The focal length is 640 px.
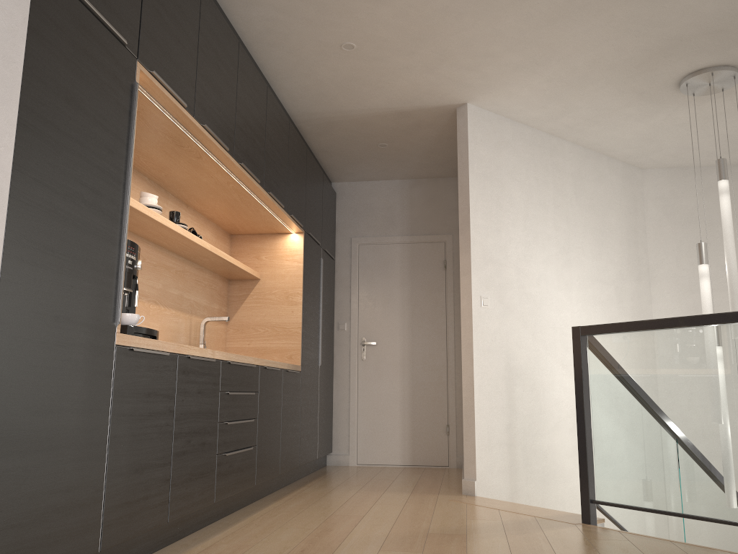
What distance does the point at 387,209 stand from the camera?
6.20m

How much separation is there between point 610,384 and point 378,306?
3.04 metres

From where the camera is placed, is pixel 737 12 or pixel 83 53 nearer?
pixel 83 53

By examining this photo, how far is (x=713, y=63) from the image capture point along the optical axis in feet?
13.2

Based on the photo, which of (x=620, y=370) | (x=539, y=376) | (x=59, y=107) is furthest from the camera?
(x=539, y=376)

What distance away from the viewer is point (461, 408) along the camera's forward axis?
5758 millimetres

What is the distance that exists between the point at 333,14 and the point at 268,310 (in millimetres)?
2272

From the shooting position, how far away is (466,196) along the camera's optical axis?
448 cm

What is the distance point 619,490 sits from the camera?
3134mm

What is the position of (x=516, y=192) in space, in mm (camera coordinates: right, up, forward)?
(1101, 627, 4773)

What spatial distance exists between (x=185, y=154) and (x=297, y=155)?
154cm

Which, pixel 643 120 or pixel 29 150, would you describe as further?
pixel 643 120

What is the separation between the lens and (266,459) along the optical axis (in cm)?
392

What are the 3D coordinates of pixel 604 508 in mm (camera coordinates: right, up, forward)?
(1228, -1205, 3334)

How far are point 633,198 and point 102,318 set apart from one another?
4.92m

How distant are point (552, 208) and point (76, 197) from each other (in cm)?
381

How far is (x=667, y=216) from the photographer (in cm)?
580

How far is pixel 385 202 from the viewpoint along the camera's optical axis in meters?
6.21

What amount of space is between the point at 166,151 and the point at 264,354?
1982 mm

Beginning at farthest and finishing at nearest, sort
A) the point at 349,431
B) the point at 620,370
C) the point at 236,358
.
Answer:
the point at 349,431
the point at 236,358
the point at 620,370

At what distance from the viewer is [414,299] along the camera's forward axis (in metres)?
6.00

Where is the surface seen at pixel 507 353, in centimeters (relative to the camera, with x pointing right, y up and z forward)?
(96, -54, 446)

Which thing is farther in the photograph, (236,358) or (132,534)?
(236,358)
